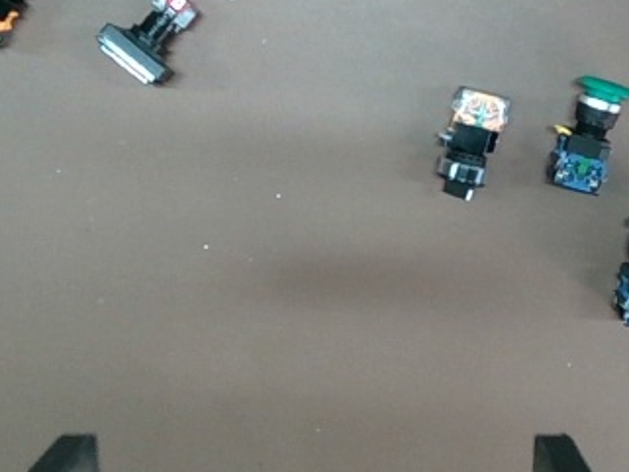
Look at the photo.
Q: What's the distance to the surface at (624, 177) from the camera position?
(A) 531 mm
(B) 2064 mm
(C) 269 mm
(D) 1047 mm
A: (A)
Q: Please tell me the depth of the surface at (120, 304) as seen from the camera.
(A) 590 mm
(B) 852 mm
A: (A)
Q: ok so the surface at (112, 308) and the surface at (435, 30), which one is further away from the camera in this shot
(A) the surface at (112, 308)
(B) the surface at (435, 30)
A: (A)
Q: does the surface at (124, 69) exceed 300 mm in distance from the camera
(A) Yes
(B) No
A: (A)
Q: does the camera sit more than 800 mm from the surface at (418, 126)
(A) Yes
(B) No
A: (B)
